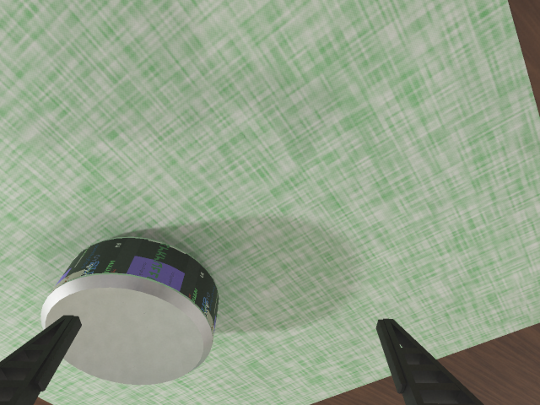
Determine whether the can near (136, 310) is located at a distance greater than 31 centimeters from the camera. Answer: Nope
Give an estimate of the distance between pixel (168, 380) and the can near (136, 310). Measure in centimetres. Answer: 5.7
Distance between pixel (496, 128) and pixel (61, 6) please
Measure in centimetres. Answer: 18.1
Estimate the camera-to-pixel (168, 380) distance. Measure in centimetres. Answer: 19.0
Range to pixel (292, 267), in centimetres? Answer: 19.3
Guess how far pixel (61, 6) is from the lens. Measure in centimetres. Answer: 12.4
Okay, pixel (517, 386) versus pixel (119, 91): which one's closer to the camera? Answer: pixel (119, 91)
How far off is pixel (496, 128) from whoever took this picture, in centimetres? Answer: 15.0
